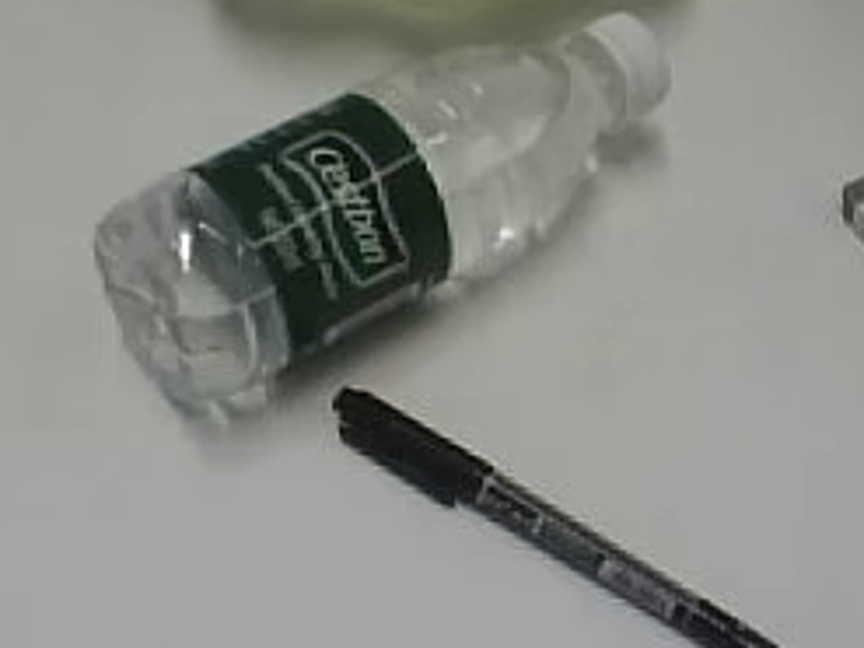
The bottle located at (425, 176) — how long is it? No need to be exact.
About 18 centimetres, I think.
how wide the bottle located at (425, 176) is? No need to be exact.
roughly 6 centimetres
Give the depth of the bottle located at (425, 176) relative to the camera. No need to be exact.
That's 46 centimetres.
